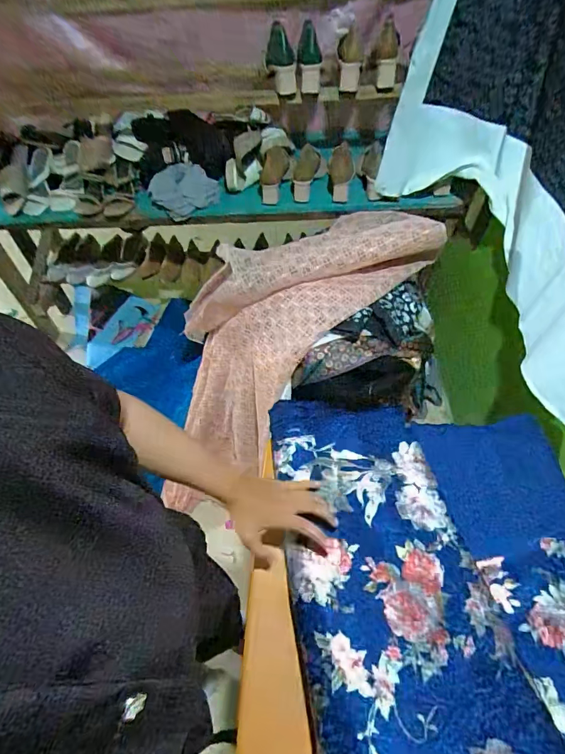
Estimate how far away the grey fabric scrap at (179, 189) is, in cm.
114.7
